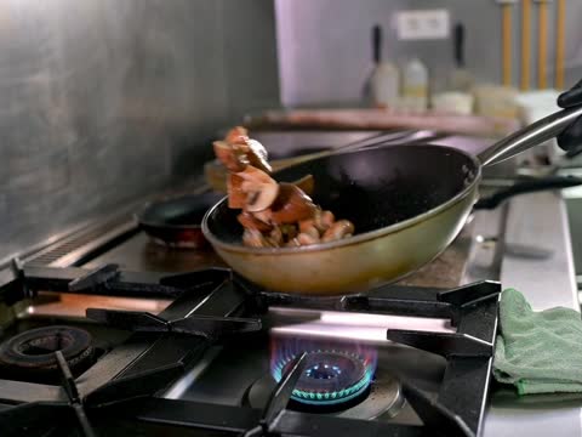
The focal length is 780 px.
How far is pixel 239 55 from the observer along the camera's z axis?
67.9 inches

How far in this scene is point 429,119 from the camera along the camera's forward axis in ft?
4.97

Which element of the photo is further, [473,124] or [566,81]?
[566,81]

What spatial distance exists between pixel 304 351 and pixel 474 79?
1.59 m

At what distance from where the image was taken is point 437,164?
2.71 feet

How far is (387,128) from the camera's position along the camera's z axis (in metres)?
1.50

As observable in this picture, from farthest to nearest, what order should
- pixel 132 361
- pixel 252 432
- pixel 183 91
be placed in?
pixel 183 91, pixel 132 361, pixel 252 432

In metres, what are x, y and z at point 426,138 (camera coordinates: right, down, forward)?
(0.21, -0.12, 1.22)

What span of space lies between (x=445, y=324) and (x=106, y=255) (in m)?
0.50

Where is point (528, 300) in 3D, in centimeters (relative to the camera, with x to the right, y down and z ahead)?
(25, 9, 82)

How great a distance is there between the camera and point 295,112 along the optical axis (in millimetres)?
1620

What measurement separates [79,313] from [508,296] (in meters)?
0.47

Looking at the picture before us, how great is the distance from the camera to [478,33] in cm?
216

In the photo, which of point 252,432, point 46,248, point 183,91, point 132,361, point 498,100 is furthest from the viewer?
point 498,100

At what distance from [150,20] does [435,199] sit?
71 centimetres

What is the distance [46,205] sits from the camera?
105 centimetres

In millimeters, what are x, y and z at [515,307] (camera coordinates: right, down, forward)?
(219, 87, 755)

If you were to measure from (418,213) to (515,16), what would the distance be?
1512 mm

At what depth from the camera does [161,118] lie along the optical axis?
1362 millimetres

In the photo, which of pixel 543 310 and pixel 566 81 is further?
pixel 566 81

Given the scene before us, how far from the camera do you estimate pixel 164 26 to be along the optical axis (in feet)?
4.47

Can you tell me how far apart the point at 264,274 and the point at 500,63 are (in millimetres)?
1703
